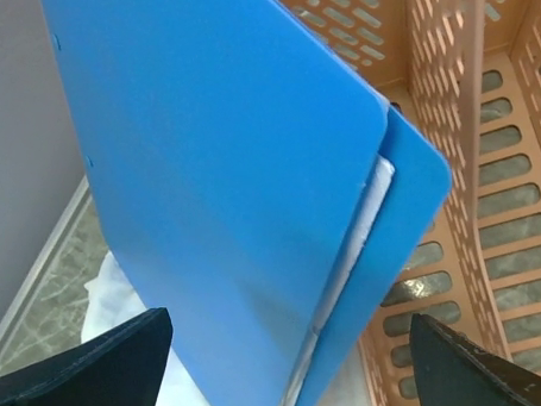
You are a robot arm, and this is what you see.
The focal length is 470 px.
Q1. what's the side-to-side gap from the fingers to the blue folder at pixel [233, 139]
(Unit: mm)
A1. 16 left

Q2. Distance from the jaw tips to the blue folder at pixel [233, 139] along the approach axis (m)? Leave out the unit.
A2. 0.031

